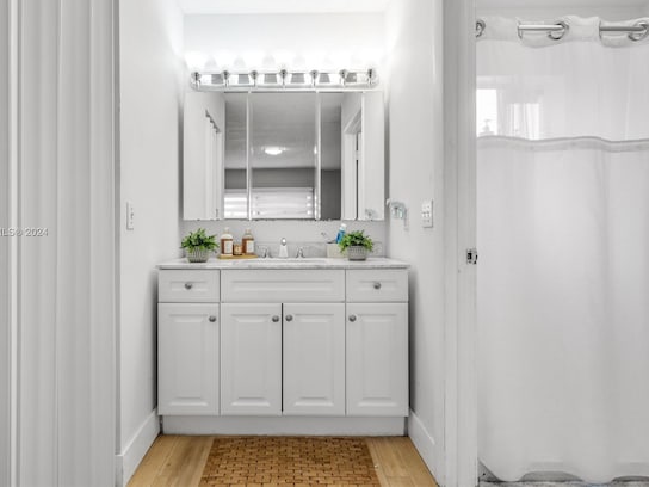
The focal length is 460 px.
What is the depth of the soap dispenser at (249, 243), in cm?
281.2
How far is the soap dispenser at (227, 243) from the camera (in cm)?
277.3
